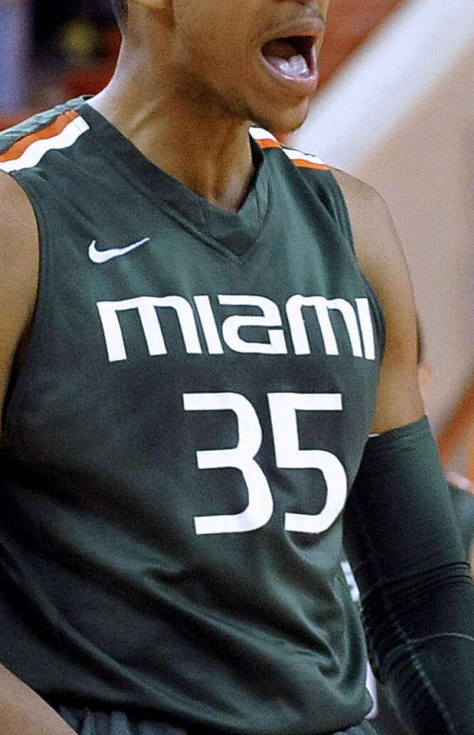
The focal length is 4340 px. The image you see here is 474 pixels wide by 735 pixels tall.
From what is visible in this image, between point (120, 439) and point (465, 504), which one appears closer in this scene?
point (120, 439)

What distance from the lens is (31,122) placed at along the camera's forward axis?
4683mm

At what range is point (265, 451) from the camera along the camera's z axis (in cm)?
442

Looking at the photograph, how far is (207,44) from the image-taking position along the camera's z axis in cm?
451

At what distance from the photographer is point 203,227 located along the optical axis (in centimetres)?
457

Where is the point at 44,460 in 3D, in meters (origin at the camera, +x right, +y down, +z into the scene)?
(-0.19, 0.09, 4.30)

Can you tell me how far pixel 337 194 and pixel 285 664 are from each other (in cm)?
76

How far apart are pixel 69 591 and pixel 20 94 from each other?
37.8 feet

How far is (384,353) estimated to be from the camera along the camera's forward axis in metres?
4.95

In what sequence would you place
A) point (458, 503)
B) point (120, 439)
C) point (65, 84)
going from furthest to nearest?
point (65, 84) → point (458, 503) → point (120, 439)

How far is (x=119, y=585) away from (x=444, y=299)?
37.6 ft

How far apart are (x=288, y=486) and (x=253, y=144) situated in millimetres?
600

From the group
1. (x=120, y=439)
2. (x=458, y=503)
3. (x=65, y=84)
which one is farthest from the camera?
(x=65, y=84)

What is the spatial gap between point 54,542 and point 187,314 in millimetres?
279

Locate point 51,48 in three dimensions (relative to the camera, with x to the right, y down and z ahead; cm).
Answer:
(-70, -121, 1647)

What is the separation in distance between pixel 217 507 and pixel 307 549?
0.59 ft

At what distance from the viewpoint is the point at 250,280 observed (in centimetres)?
456

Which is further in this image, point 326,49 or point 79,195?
point 326,49

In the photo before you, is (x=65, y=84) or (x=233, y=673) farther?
(x=65, y=84)

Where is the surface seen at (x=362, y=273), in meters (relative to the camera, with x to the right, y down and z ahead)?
(0.14, -0.11, 4.88)

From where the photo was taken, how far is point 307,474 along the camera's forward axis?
14.7 feet

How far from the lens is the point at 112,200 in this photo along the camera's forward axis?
14.8ft

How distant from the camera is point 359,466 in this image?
4776 mm
